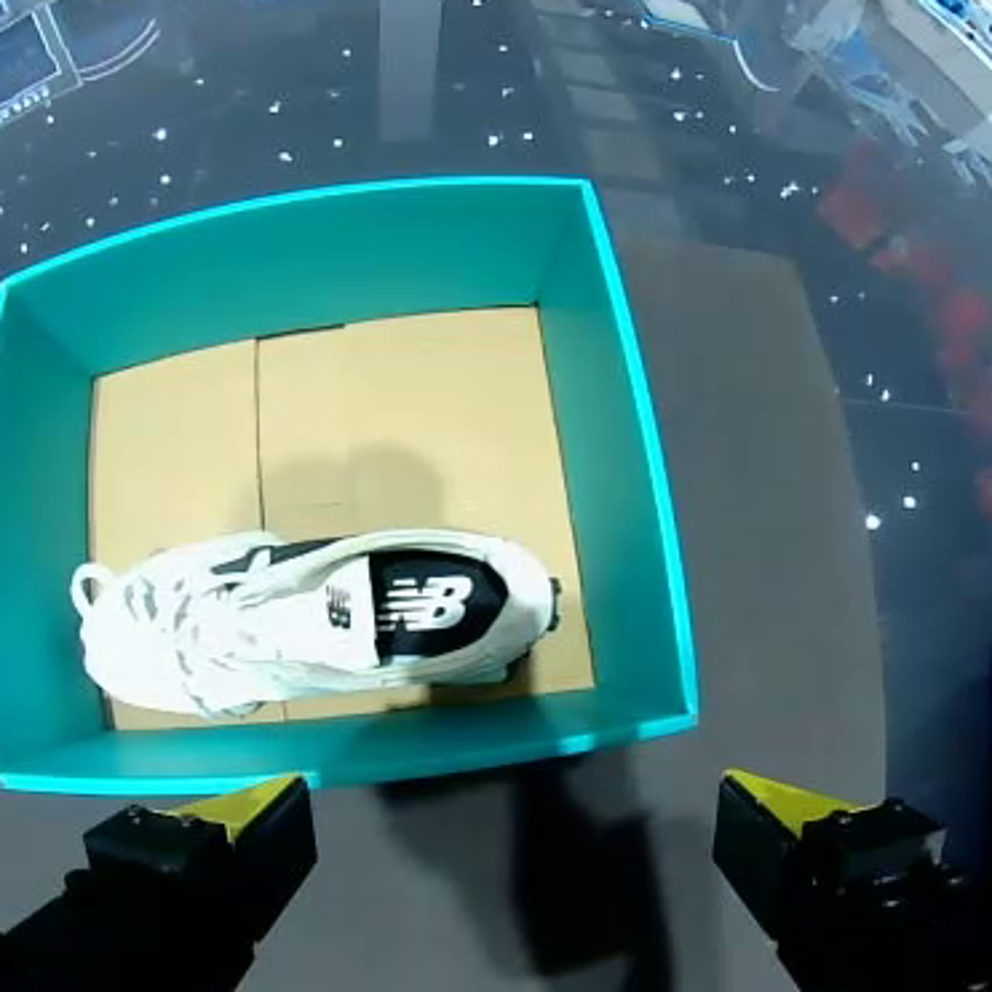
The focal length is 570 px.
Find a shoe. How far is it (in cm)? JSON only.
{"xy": [239, 621], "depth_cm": 26.5}
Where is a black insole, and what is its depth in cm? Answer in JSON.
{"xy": [434, 600], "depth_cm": 31.5}
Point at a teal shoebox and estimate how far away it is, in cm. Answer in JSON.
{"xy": [327, 258], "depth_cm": 29.4}
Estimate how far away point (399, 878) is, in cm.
35.1
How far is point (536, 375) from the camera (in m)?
0.391
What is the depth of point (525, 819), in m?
0.370
